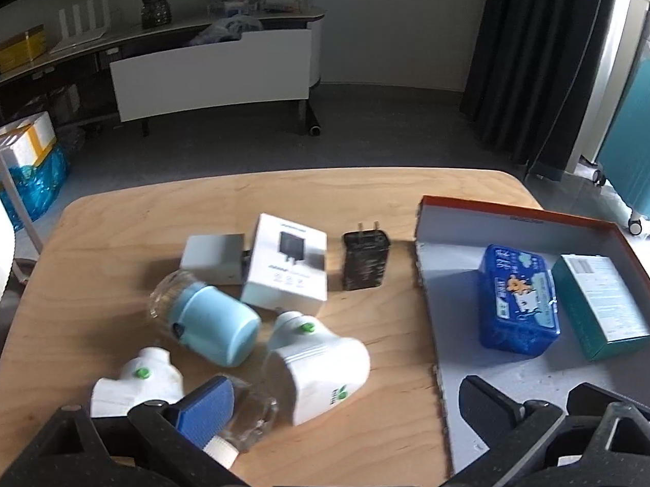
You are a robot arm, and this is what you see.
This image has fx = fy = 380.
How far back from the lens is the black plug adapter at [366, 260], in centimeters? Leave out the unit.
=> 28.8
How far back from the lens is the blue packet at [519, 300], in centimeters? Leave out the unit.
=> 27.0
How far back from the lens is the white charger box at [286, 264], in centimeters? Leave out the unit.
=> 27.6
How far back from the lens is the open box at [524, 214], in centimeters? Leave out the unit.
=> 33.2
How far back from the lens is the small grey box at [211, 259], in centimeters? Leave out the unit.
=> 28.6
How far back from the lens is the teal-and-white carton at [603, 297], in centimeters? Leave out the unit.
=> 28.2
